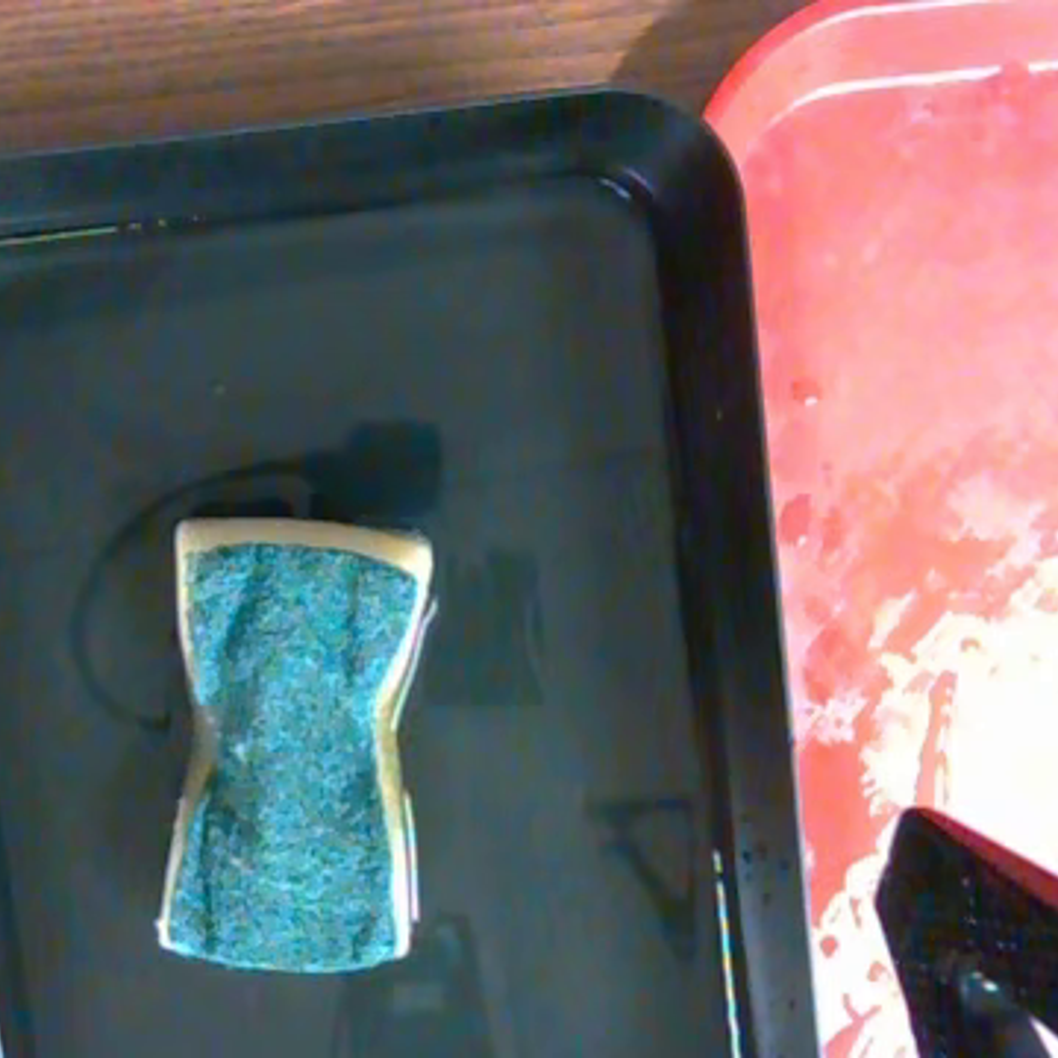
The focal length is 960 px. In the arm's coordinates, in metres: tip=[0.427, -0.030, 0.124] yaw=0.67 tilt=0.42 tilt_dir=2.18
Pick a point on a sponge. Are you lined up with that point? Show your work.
Sponge: pixel (304, 592)
Spot straight below the gripper: (402, 671)
Error right in the image ≈ -0.020 m
Error up in the image ≈ 0.016 m
Image right, in the arm's axes = (cos(yaw), sin(yaw)) = (cos(0.67), sin(0.67)) = (0.784, 0.621)
Image up, in the arm's axes = (-sin(yaw), cos(yaw)) = (-0.621, 0.784)
Move = error right · image right + error up · image up = -0.020 · (0.784, 0.621) + 0.016 · (-0.621, 0.784) = (-0.026, 0.000) m
New position = tip + move = (0.427, -0.030) + (-0.026, 0.000) = (0.401, -0.030) m
Distance to move = √((-0.026)² + 0.000²) = 0.026 m
Lined up (within 0.02 m)? 0.026 ≥ 0.02, so no
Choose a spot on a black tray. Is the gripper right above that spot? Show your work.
Black tray: pixel (380, 321)
Spot straight below the gripper: (402, 671)
Error right in the image ≈ -0.006 m
Error up in the image ≈ 0.076 m
Image right, in the arm's axes = (cos(yaw), sin(yaw)) = (cos(0.67), sin(0.67)) = (0.784, 0.621)
Image up, in the arm's axes = (-sin(yaw), cos(yaw)) = (-0.621, 0.784)
Move = error right · image right + error up · image up = -0.006 · (0.784, 0.621) + 0.076 · (-0.621, 0.784) = (-0.052, 0.056) m
New position = tip + move = (0.427, -0.030) + (-0.052, 0.056) = (0.375, 0.026) m
Distance to move = √((-0.052)² + 0.056²) = 0.076 m
Lined up (within 0.02 m)? 0.076 ≥ 0.02, so no
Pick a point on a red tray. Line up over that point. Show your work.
Red tray: pixel (1053, 171)
Spot straight below the gripper: (402, 671)
Error right in the image ≈ 0.156 m
Error up in the image ≈ 0.116 m
Image right, in the arm's axes = (cos(yaw), sin(yaw)) = (cos(0.67), sin(0.67)) = (0.784, 0.621)
Image up, in the arm's axes = (-sin(yaw), cos(yaw)) = (-0.621, 0.784)
Move = error right · image right + error up · image up = 0.156 · (0.784, 0.621) + 0.116 · (-0.621, 0.784) = (0.050, 0.188) m
New position = tip + move = (0.427, -0.030) + (0.050, 0.188) = (0.477, 0.158) m
Distance to move = √(0.050² + 0.188²) = 0.195 m
Lined up to begin with (within 0.02 m)? 0.195 ≥ 0.02, so no
